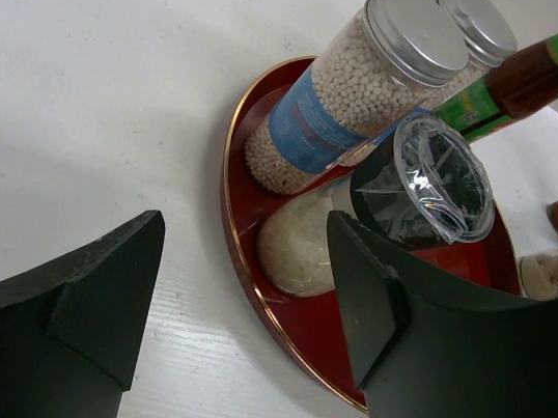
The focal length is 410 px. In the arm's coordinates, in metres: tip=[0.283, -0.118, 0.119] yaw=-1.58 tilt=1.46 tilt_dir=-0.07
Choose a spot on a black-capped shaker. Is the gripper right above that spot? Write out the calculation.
Black-capped shaker: at (430, 185)
Spot straight below the gripper: (152, 292)
Gap right in the image ≈ 0.071 m
Gap up in the image ≈ 0.020 m
Image right, in the arm's axes = (cos(yaw), sin(yaw)) = (cos(-1.58), sin(-1.58)) = (-0.009, -1.000)
Image up, in the arm's axes = (-sin(yaw), cos(yaw)) = (1.000, -0.009)
Move = gap right × image right + gap up × image up = 0.071 × (-0.009, -1.000) + 0.020 × (1.000, -0.009) = (0.019, -0.071) m
Target = tip + move = (0.283, -0.118) + (0.019, -0.071) = (0.302, -0.189) m
Length of the move = √(0.019² + (-0.071)²) = 0.073 m
Lined up (within 0.02 m)? 0.073 ≥ 0.02, so no
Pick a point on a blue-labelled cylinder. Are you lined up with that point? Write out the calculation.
Blue-labelled cylinder: at (347, 96)
Spot straight below the gripper: (152, 292)
Gap right in the image ≈ 0.056 m
Gap up in the image ≈ 0.082 m
Image right, in the arm's axes = (cos(yaw), sin(yaw)) = (cos(-1.58), sin(-1.58)) = (-0.009, -1.000)
Image up, in the arm's axes = (-sin(yaw), cos(yaw)) = (1.000, -0.009)
Move = gap right × image right + gap up × image up = 0.056 × (-0.009, -1.000) + 0.082 × (1.000, -0.009) = (0.081, -0.057) m
Target = tip + move = (0.283, -0.118) + (0.081, -0.057) = (0.364, -0.175) m
Length of the move = √(0.081² + (-0.057)²) = 0.099 m
Lined up (within 0.02 m)? 0.099 ≥ 0.02, so no
